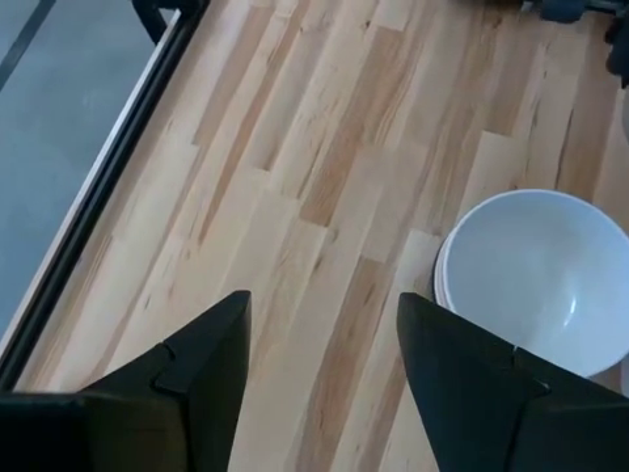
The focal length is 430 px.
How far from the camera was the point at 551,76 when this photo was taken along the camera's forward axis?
1.742ft

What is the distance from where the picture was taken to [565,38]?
0.544 meters

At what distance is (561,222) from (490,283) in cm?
8.7

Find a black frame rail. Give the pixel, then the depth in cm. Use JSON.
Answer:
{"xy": [96, 197], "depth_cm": 51.5}

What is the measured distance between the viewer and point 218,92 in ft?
1.835

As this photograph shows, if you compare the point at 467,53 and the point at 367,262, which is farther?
the point at 467,53

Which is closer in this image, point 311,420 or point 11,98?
point 311,420

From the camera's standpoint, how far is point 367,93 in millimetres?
543

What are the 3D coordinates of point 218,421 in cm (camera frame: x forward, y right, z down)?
(7.3, -1.7, 3.3)

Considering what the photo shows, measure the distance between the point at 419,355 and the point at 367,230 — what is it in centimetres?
40.1

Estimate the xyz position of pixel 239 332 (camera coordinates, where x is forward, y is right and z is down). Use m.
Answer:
(0.086, -0.016, 0.020)

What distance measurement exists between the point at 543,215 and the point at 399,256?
155 millimetres

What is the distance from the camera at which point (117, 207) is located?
0.521m

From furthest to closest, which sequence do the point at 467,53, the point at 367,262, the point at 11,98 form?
the point at 11,98
the point at 467,53
the point at 367,262

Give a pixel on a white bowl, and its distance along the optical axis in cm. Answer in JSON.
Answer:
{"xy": [547, 281], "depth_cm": 40.4}

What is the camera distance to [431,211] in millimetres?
493

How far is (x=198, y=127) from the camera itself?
1.792 feet

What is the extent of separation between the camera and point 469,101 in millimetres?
529

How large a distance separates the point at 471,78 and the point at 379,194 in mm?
194
